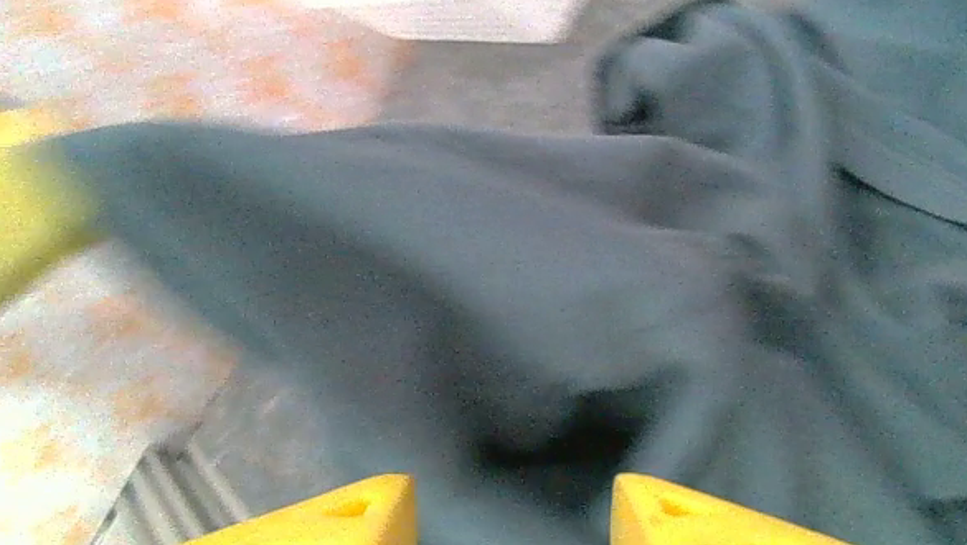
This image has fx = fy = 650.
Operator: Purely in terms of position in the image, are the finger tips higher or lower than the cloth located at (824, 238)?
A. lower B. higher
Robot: A
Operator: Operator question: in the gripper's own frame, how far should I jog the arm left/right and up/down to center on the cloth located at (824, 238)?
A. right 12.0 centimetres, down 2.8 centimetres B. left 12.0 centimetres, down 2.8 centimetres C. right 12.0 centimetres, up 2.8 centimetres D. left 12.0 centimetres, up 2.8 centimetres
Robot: A
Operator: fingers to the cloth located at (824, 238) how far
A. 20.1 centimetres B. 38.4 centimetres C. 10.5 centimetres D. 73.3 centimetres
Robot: A
